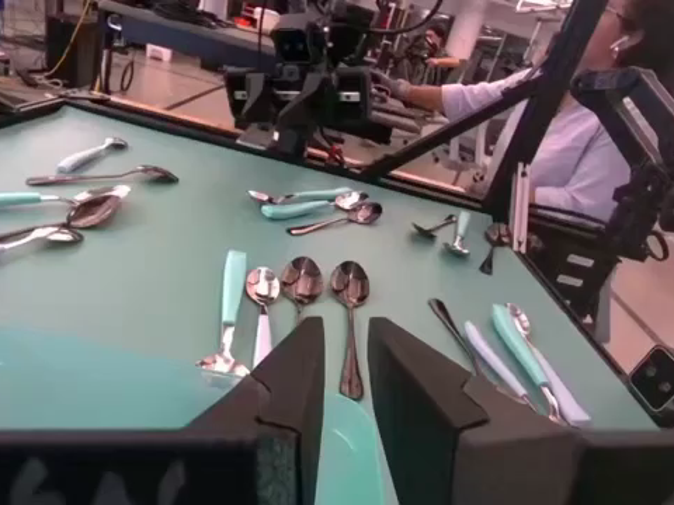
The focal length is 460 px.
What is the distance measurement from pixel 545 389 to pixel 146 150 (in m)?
0.566

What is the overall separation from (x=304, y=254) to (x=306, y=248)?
0.046 feet

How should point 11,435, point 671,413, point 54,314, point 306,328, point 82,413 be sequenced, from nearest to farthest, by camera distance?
1. point 11,435
2. point 306,328
3. point 82,413
4. point 54,314
5. point 671,413

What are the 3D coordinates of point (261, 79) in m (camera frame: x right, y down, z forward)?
(-0.092, -0.211, 0.548)

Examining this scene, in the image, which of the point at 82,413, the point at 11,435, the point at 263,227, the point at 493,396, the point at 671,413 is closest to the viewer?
the point at 11,435

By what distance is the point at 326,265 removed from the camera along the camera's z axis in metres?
0.477

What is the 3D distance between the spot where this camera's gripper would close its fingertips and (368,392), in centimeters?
23.1

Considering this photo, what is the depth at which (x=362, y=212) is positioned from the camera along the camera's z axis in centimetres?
62.5

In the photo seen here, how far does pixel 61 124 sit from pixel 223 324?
0.487m

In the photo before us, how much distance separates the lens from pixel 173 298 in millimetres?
356

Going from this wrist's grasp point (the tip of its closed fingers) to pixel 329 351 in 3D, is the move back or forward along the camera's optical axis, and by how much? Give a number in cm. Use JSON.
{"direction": "forward", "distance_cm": 24.4}

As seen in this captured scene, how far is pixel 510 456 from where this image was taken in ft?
0.156

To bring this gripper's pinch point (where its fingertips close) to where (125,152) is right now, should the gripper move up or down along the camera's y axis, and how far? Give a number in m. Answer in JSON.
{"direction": "up", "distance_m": 0.157}

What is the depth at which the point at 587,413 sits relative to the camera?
376 millimetres

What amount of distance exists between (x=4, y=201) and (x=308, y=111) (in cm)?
31.9

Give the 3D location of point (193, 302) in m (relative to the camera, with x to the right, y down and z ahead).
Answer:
(-0.117, 0.040, 0.359)

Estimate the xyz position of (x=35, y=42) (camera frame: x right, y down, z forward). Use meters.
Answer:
(-2.627, -1.833, 3.768)

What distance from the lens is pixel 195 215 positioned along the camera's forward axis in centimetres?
49.5

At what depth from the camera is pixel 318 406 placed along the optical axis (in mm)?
79

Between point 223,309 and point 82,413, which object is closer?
point 82,413

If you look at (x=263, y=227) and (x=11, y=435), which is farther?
(x=263, y=227)

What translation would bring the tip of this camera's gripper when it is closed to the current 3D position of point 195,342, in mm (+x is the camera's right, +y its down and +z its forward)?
(-104, 45, 209)

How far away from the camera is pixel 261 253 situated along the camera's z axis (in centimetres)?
46.3

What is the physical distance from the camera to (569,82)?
2.284ft

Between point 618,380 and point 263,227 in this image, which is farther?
point 263,227

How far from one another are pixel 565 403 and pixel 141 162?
0.545 metres

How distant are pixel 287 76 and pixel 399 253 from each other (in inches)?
10.02
